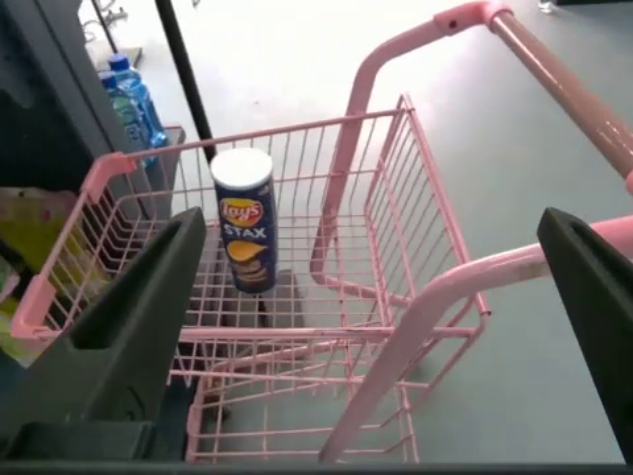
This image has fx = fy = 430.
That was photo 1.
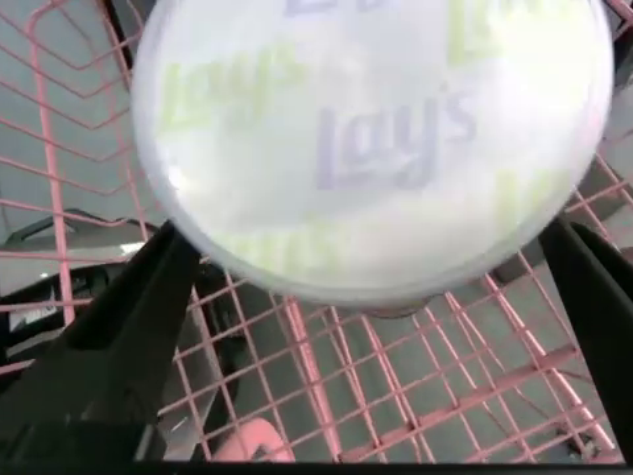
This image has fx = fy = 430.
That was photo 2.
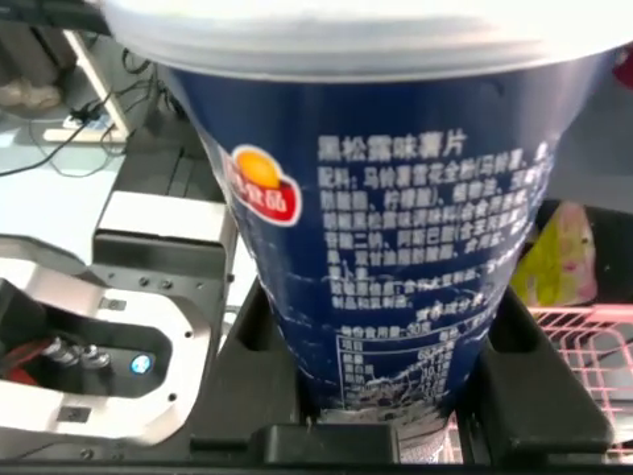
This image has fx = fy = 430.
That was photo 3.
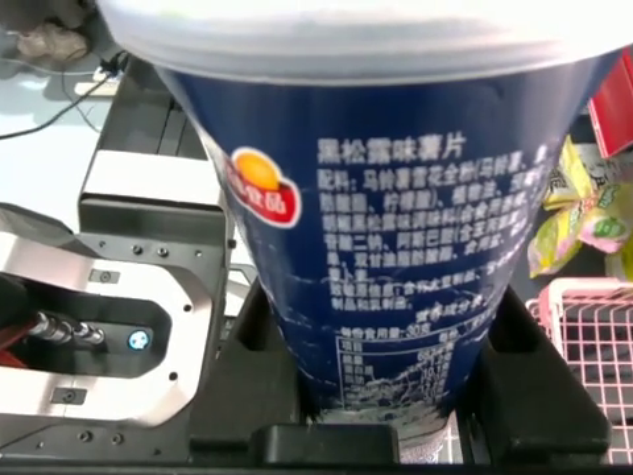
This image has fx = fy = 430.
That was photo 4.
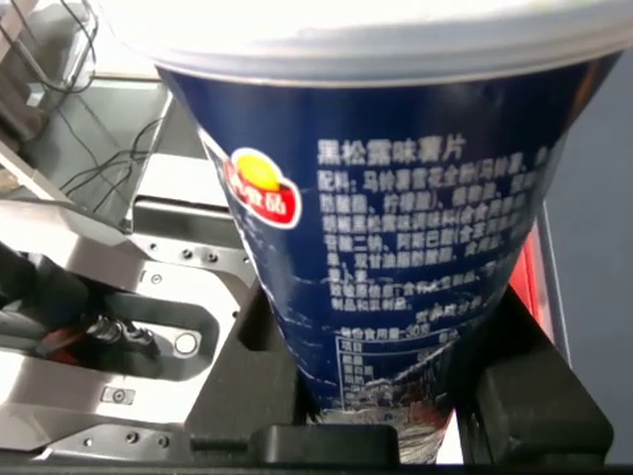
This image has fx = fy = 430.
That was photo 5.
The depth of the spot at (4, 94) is 136.0 cm.
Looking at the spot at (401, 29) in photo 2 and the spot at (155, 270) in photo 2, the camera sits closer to the spot at (401, 29) in photo 2.
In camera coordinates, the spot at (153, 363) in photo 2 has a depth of 9.1 cm.
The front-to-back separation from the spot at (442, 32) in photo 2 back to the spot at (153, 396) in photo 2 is 2.3 cm.
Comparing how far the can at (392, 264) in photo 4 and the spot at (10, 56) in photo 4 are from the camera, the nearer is the can at (392, 264) in photo 4.
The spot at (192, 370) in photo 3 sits 40.4 cm from the camera.
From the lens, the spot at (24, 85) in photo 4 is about 159.6 cm away.
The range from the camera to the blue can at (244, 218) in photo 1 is 49.7 cm.
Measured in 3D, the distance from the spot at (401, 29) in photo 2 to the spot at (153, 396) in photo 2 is 8.5 cm.
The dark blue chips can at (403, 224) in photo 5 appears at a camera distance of 5.3 cm.
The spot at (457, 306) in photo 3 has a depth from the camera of 6.3 cm.
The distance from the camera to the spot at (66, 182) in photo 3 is 150.7 cm.
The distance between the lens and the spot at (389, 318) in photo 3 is 6.3 cm.
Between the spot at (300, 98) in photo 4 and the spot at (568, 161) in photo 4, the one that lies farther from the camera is the spot at (568, 161) in photo 4.
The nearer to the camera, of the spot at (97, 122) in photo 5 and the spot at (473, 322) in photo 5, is the spot at (473, 322) in photo 5.
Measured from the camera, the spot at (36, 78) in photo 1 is 53.2 cm away.
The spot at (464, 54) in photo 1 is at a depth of 226.0 cm.
